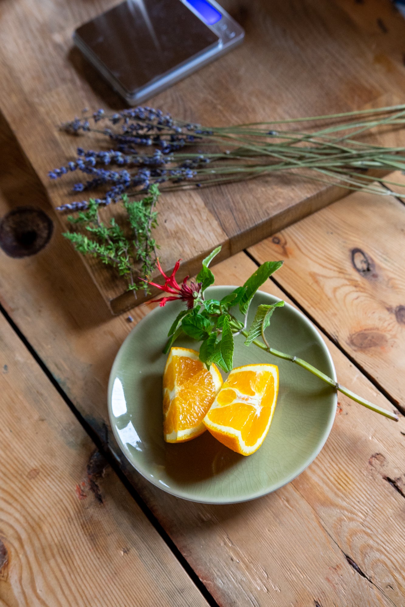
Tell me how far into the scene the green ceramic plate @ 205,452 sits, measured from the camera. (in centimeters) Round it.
46cm.
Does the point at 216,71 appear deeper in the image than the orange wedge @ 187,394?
Yes.
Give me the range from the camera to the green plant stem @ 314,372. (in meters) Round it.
0.46m.
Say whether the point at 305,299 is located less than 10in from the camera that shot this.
No.
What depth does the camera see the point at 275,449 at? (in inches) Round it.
18in.
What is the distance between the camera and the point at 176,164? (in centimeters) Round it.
56cm.
